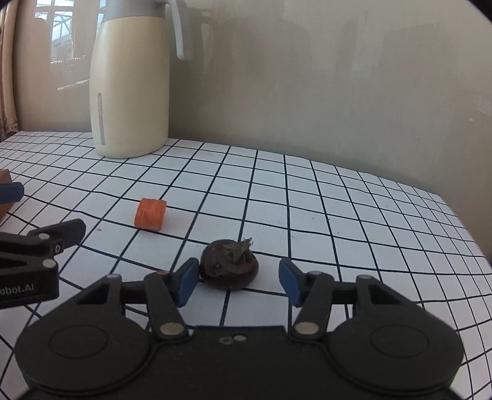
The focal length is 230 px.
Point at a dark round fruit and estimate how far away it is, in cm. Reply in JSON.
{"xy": [219, 271], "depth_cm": 15.5}
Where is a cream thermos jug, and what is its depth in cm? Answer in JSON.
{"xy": [128, 82], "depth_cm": 25.0}
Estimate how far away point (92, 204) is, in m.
0.22
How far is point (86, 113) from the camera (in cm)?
41.1
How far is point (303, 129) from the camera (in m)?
0.38
